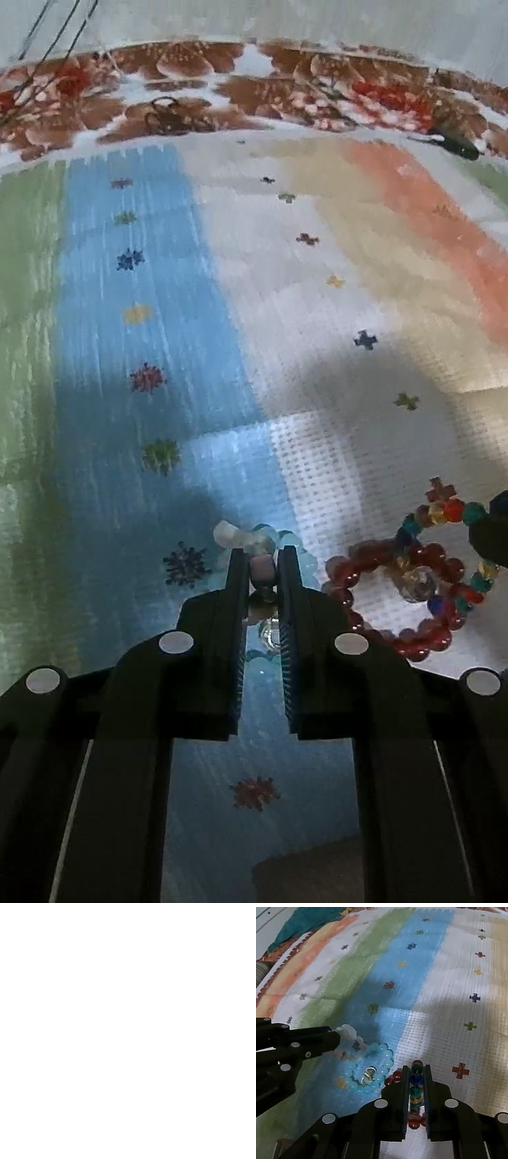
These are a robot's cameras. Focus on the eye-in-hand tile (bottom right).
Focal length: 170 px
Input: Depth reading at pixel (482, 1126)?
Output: 58 mm.
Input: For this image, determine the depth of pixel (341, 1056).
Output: 241 mm.
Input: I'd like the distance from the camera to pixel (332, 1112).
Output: 205 mm.
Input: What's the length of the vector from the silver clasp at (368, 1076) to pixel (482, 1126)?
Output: 165 mm.
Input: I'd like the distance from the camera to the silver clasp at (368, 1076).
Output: 211 mm.
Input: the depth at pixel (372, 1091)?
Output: 200 mm.
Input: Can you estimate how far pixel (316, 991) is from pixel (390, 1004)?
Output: 184 mm.
